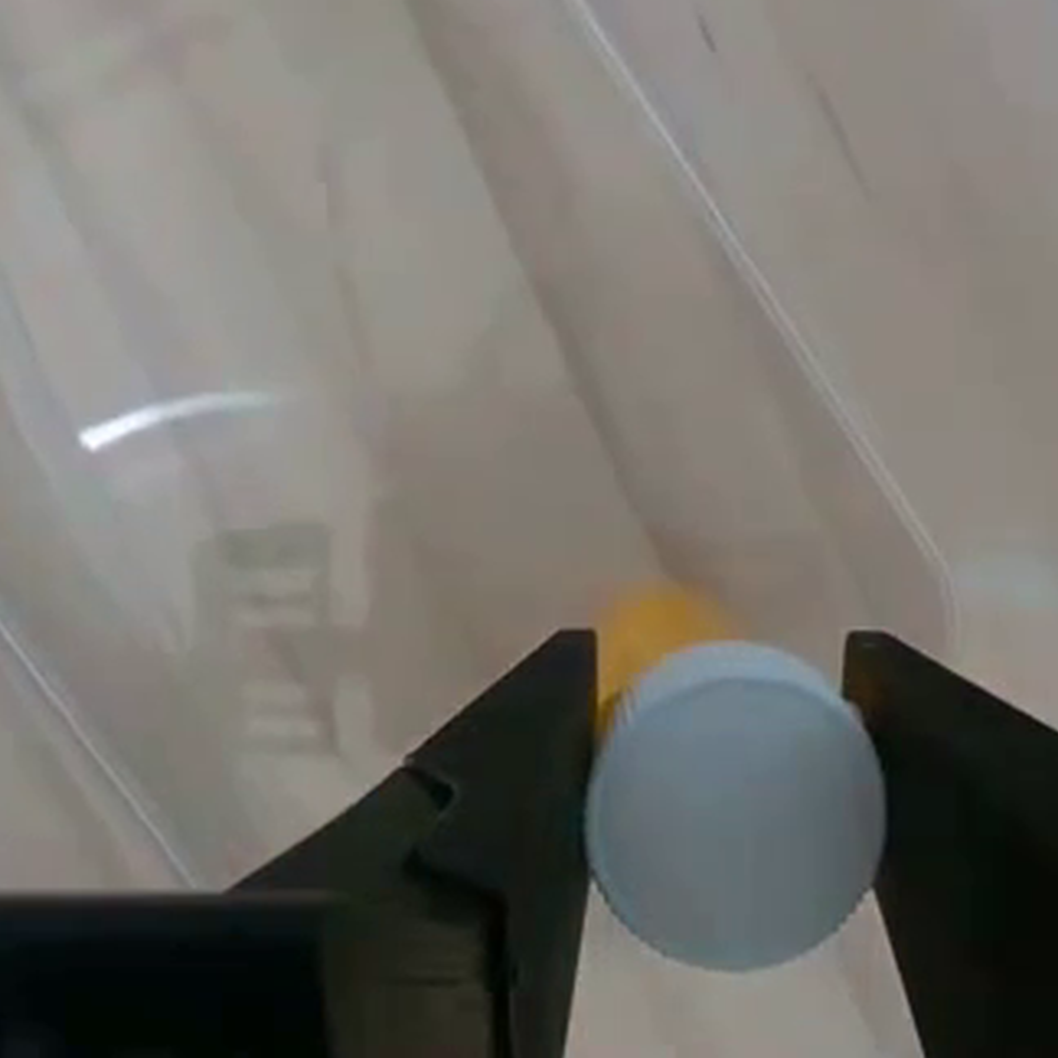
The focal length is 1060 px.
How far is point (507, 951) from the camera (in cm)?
6.3
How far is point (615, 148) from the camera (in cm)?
16.0
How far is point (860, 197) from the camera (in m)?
0.165
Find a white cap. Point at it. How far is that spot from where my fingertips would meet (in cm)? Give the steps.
Where the fingertips would meet: pixel (734, 670), depth ≈ 10.9 cm
White cap: pixel (739, 791), depth ≈ 8.6 cm
Ahead = object depth − fingertip depth = 8.6 − 10.9 = -2.3 cm
Right of the fingertips ≈ -0.2 cm
Down from the fingertips ≈ 0.6 cm
Total distance = √(ahead² + right² + down²) = √((-2.3)² + (-0.2)² + 0.6²) = 2.4 cm
